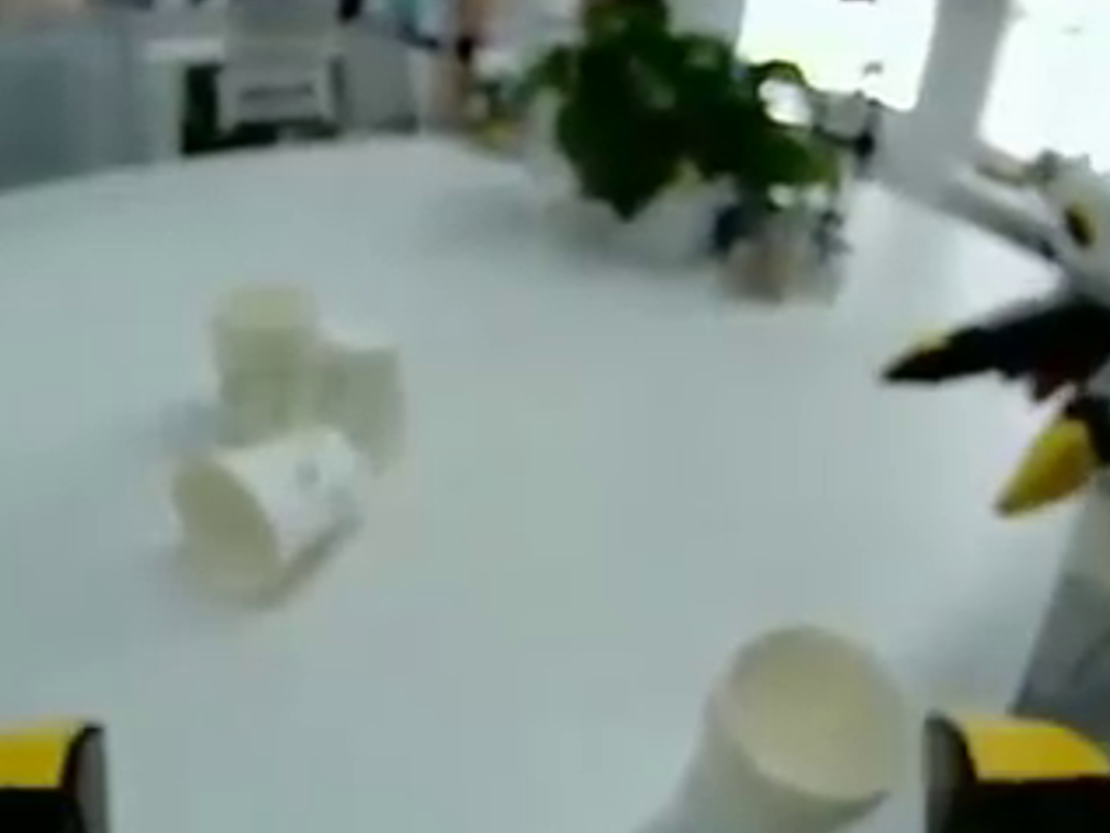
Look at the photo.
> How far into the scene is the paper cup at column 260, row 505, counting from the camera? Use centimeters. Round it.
33cm
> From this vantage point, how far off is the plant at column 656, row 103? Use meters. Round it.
0.71m
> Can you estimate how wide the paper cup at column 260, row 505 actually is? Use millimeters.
65mm
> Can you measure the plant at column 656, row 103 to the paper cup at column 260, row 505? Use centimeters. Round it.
58cm
